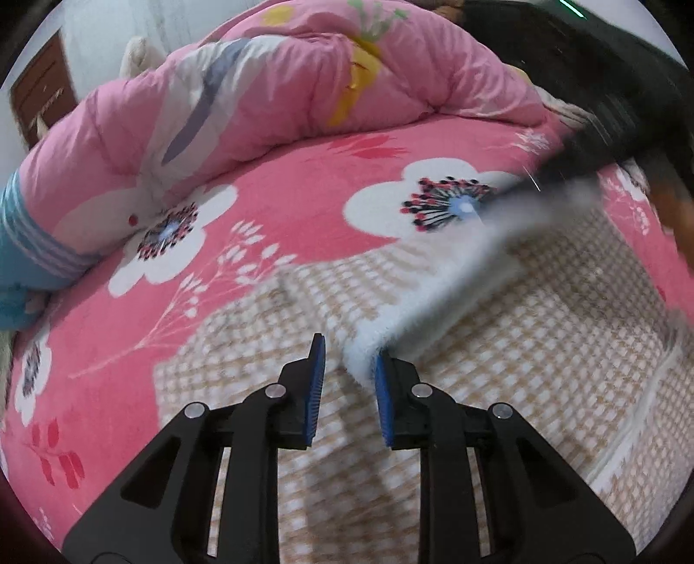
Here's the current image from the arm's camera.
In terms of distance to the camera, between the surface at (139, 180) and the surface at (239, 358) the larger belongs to the surface at (139, 180).
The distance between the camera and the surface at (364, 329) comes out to 13.9 centimeters.
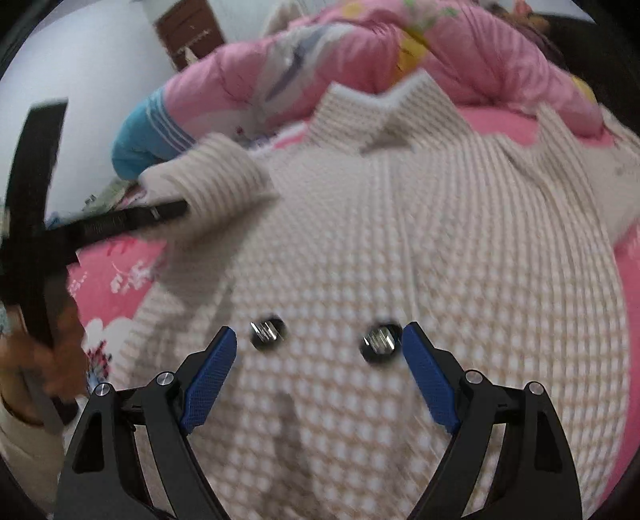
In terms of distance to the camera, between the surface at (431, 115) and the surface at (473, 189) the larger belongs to the surface at (431, 115).
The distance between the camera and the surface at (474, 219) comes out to 16.1 centimeters.
